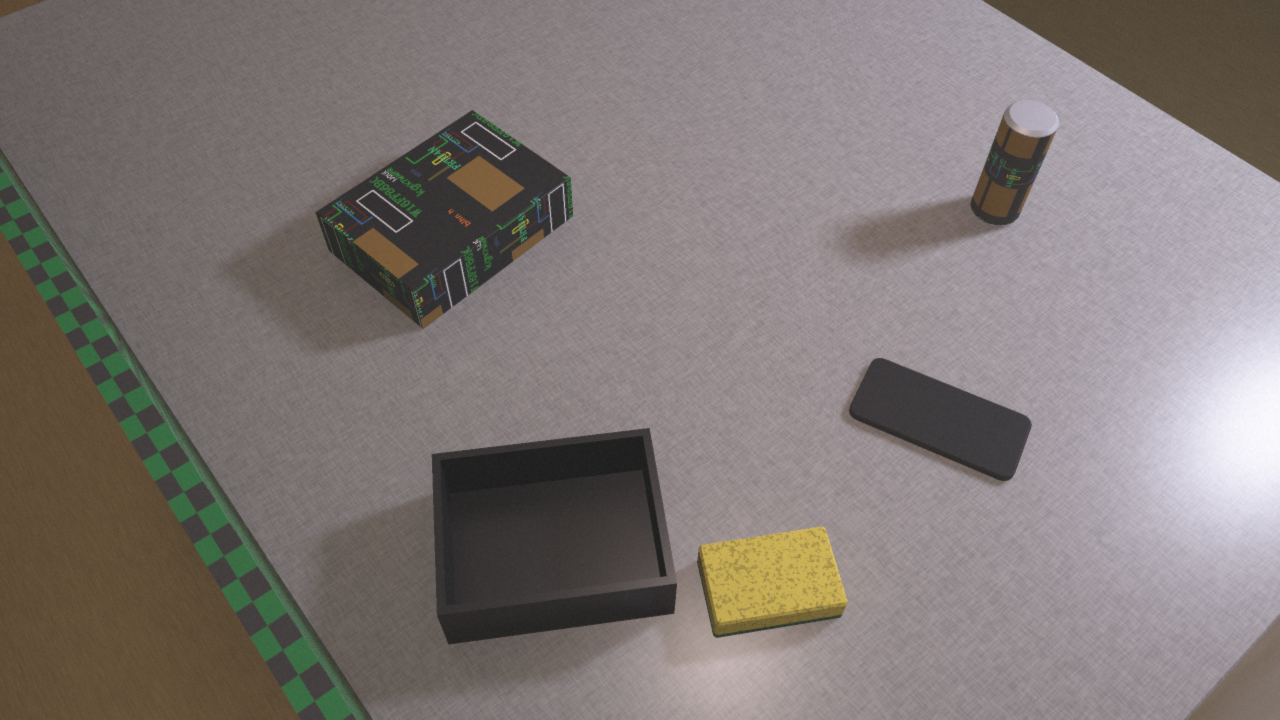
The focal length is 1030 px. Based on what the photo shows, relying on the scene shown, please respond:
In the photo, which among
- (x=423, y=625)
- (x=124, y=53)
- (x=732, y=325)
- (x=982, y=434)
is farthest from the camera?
(x=124, y=53)

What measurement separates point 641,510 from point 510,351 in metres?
0.22

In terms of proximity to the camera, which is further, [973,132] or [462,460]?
[973,132]

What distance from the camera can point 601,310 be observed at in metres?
1.04

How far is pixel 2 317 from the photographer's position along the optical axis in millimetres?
2037

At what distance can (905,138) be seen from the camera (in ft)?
3.91

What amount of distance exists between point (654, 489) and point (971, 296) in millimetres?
421

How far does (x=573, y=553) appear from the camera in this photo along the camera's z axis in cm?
88.3

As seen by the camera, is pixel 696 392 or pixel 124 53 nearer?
pixel 696 392

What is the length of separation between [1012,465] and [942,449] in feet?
0.20

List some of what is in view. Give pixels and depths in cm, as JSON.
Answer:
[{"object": "phone", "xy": [941, 418], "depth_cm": 95.9}, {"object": "sponge", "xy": [770, 582], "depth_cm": 84.1}]

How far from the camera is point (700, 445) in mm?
950

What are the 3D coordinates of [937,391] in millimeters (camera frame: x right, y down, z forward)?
(281, 30, 977)

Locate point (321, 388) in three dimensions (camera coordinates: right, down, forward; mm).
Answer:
(-303, 27, 984)

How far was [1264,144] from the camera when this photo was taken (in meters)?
2.35

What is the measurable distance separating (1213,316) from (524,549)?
0.72 metres

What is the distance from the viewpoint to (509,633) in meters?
0.84

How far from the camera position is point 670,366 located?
1002 millimetres
